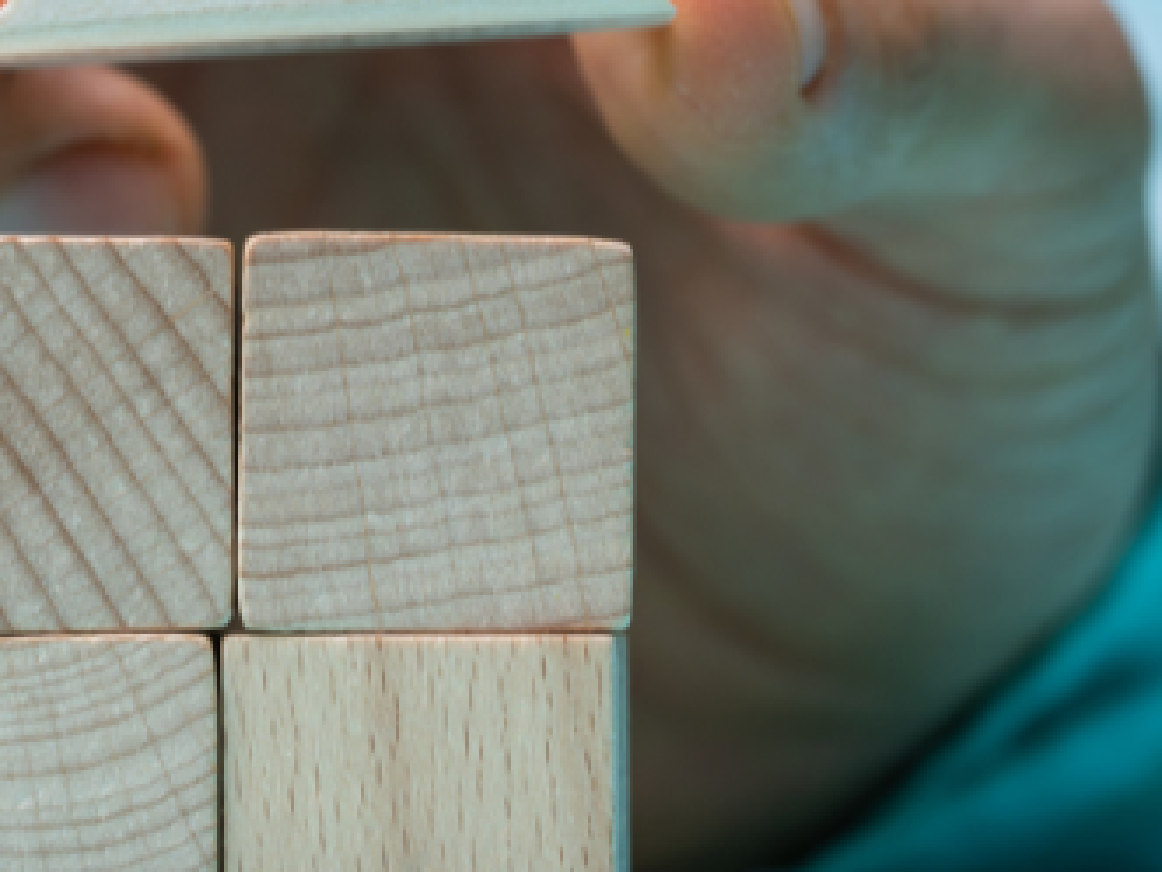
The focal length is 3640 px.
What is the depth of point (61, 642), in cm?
23.1
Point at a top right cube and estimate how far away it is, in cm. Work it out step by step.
Location: (435, 436)
Edges: (239, 590), (635, 278)
Size in pixels = sqrt((635 - 239)^2 + (590 - 278)^2) = 504 px
Physical size: about 3.2 cm
Depth = focal length * physical size / size in pixels = 3640 * 3.2 / 504 = 23.1 cm
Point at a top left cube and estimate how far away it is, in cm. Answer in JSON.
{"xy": [33, 436], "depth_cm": 23.2}
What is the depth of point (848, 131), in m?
0.264
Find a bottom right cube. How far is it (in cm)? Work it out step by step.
Location: (425, 835)
Edges: (225, 800), (628, 870)
Size in pixels = sqrt((628 - 225)^2 + (870 - 800)^2) = 409 px
Physical size: about 2.6 cm
Depth = focal length * physical size / size in pixels = 3640 * 2.6 / 409 = 23.1 cm
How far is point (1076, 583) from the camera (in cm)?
34.7
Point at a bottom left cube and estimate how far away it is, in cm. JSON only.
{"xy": [22, 831], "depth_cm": 23.2}
